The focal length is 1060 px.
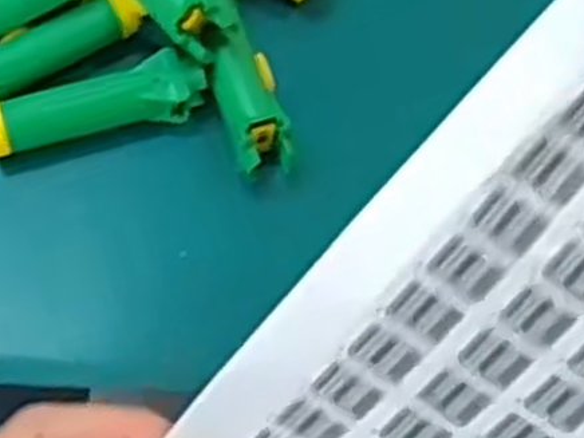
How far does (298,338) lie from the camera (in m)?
0.240

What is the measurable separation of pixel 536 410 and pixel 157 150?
19.7 cm

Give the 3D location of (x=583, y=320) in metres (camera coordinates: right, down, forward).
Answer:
(0.062, 0.022, 0.238)

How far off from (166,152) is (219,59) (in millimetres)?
40

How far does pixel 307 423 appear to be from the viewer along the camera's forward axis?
0.818 ft

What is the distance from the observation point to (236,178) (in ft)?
1.294

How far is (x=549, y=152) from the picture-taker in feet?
0.734

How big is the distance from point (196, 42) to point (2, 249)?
10.7 centimetres

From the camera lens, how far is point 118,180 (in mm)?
398

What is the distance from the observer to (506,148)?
0.224 metres

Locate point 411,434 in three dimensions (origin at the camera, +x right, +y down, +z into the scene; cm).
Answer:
(2.7, 5.0, 25.0)

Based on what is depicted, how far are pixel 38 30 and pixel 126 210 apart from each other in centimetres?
7.5

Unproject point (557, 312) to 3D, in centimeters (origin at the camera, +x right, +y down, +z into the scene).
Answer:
(5.6, 2.0, 23.7)

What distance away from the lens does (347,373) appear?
0.792 feet

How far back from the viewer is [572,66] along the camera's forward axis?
0.717ft

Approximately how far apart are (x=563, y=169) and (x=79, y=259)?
21.9cm

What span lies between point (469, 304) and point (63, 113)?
0.195 meters

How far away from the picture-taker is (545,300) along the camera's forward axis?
235 millimetres
